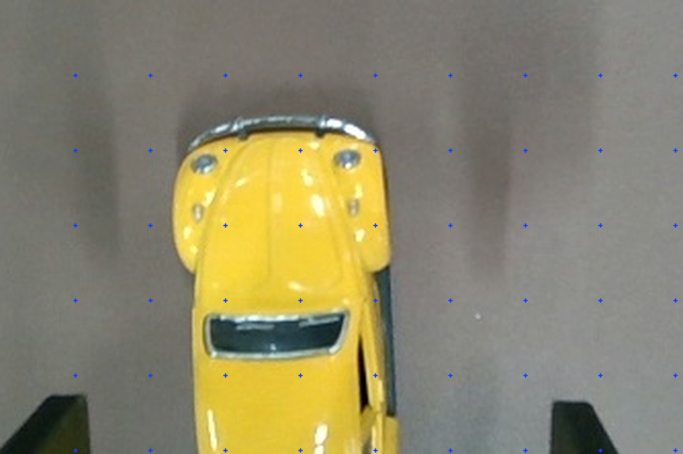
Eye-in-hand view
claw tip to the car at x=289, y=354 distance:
0.020 meters.
